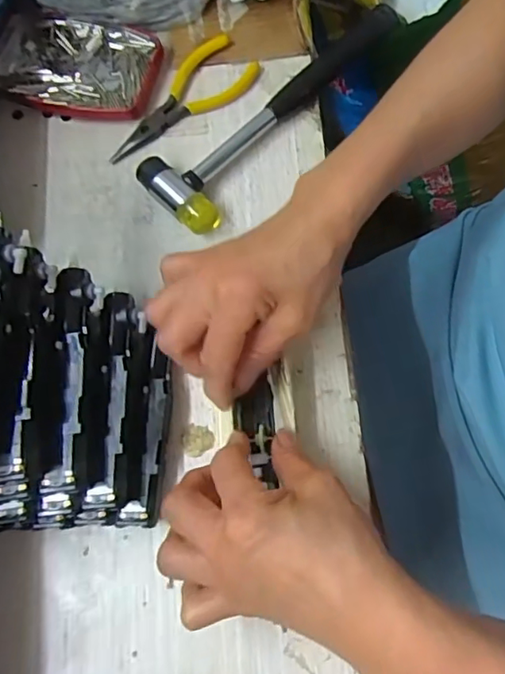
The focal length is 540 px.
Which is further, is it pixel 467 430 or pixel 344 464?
pixel 467 430

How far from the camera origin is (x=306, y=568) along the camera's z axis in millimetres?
240

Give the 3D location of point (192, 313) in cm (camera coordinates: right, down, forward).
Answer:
(-2.7, -1.4, 28.3)

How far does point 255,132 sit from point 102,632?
32.2 centimetres

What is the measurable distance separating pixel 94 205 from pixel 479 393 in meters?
0.305

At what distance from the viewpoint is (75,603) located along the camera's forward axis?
1.129 feet

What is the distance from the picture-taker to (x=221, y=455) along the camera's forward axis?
28.6 centimetres

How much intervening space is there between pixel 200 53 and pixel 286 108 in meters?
0.082

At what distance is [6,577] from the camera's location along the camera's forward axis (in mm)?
354

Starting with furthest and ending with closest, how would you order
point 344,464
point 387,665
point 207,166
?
1. point 207,166
2. point 344,464
3. point 387,665

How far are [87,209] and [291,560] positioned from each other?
0.277 meters

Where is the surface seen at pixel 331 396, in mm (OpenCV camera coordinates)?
(53, 35, 341)

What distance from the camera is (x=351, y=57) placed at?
0.391m

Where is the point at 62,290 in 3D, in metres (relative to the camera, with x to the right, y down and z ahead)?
(-0.103, -0.030, 0.326)

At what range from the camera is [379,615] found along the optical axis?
0.763 ft

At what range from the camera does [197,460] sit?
1.131ft

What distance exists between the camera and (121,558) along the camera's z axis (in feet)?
1.124

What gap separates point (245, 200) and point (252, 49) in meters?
0.133

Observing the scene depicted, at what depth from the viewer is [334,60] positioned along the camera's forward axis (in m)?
0.390

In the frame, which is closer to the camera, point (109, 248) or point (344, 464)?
point (344, 464)

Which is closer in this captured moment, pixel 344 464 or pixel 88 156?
pixel 344 464

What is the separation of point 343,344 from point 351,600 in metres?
0.155

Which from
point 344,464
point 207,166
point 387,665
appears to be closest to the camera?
point 387,665
